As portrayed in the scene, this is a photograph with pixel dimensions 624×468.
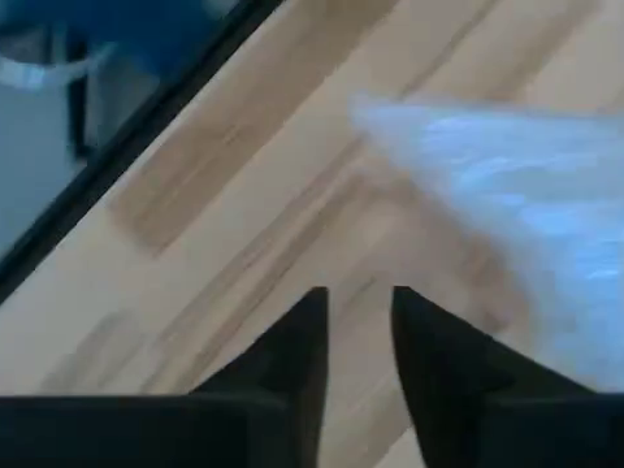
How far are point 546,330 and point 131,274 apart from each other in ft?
0.752

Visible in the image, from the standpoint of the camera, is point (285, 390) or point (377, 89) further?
point (377, 89)

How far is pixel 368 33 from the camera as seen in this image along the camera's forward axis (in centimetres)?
24.7

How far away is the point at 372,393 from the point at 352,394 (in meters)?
0.011

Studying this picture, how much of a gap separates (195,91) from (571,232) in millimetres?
227

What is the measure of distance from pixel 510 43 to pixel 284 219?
166 millimetres

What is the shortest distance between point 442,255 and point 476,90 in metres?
0.097

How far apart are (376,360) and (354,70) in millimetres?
164

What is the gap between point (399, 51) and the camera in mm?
244

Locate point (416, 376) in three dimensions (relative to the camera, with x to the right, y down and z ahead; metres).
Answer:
(0.022, 0.029, 0.087)

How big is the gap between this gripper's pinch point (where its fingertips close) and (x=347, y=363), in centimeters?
13.0

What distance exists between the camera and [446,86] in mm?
241

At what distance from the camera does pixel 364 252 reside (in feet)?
0.762

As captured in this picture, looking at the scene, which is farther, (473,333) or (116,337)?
(116,337)

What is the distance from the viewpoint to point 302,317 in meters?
0.084

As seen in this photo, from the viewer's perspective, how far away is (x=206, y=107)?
243mm

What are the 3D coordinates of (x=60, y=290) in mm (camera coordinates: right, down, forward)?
(-138, 31, 234)

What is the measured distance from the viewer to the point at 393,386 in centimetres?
22.7

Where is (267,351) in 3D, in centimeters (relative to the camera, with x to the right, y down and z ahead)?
(-0.7, 1.9, 7.0)

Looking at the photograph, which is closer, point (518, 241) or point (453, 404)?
point (453, 404)

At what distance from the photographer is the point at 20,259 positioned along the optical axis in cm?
23.9

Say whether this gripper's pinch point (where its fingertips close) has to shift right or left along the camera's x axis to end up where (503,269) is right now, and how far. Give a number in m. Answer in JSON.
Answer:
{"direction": "right", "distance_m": 0.092}

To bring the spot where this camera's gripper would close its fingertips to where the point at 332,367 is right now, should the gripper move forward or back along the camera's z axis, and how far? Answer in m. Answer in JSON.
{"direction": "forward", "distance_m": 0.120}

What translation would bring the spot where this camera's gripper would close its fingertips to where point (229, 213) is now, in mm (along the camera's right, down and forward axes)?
(-59, -30, 127)

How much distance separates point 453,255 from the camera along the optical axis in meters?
0.231
